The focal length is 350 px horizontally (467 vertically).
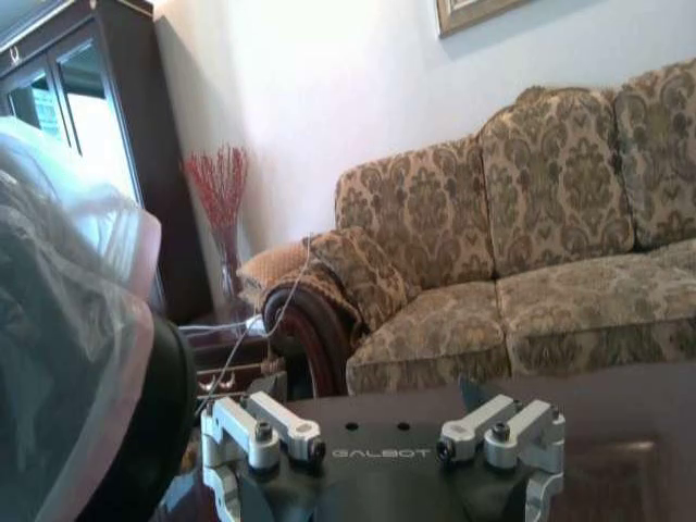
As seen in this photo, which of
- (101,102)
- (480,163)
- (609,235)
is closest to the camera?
(609,235)

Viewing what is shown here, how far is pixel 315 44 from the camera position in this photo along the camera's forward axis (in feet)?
6.884

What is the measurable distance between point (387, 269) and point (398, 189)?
1.234 feet

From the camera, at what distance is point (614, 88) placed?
4.912 ft

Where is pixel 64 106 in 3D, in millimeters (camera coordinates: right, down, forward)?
(-1810, -758, 2205)

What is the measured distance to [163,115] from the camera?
2.371 meters

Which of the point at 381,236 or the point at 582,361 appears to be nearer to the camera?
the point at 582,361

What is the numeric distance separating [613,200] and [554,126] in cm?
33.0

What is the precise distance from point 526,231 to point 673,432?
45.20 inches

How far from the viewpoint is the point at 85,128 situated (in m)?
2.210

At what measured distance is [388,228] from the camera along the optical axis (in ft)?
5.672

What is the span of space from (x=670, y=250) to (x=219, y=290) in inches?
97.01

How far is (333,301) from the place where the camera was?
1299mm

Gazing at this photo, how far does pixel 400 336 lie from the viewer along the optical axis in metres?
1.205

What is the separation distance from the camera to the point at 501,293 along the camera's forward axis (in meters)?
1.359

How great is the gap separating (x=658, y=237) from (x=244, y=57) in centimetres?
227.8

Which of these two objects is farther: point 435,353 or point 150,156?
point 150,156

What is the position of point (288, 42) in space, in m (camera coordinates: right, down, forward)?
(-0.389, -1.025, 2.153)

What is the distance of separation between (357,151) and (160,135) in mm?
1324

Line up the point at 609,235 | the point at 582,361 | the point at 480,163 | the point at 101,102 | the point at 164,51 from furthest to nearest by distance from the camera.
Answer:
the point at 164,51, the point at 101,102, the point at 480,163, the point at 609,235, the point at 582,361

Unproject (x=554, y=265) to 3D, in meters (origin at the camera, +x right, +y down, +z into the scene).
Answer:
(0.837, -0.003, 1.463)

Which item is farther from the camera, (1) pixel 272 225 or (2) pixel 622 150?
(1) pixel 272 225

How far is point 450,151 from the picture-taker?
167.0cm
